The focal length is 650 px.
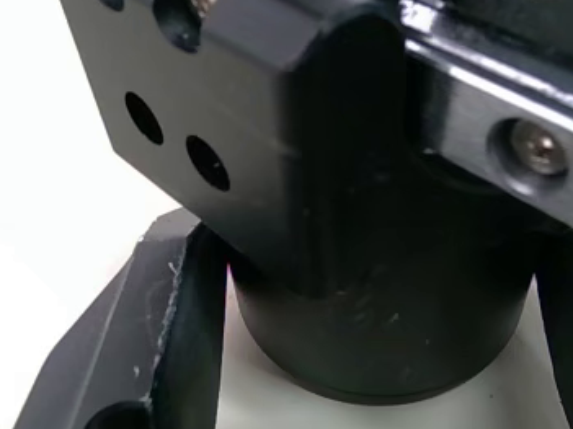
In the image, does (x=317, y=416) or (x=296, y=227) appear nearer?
(x=296, y=227)

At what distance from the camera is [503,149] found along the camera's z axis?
0.05 m

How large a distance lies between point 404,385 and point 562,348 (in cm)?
2.0

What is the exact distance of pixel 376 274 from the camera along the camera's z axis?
65 mm

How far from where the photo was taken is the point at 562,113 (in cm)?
4.6

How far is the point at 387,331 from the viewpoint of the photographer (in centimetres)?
7.4

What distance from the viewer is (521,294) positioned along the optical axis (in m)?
0.08

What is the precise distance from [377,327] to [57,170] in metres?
0.08

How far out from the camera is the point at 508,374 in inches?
3.73

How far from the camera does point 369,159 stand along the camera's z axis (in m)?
0.05

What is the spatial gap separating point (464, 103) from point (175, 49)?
0.079 feet

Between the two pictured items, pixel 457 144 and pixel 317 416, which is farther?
pixel 317 416

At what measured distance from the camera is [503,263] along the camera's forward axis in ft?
0.23

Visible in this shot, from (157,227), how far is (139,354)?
0.02 m

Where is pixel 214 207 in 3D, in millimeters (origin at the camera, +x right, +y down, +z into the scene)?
(-7, -1, 61)

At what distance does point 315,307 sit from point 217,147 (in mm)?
26

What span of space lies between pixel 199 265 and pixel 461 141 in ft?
0.11

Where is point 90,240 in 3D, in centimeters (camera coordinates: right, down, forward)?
(-3.4, 0.4, 11.5)

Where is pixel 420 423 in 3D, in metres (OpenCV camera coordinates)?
(0.019, 0.029, 0.091)

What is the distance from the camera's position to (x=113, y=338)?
0.06 m
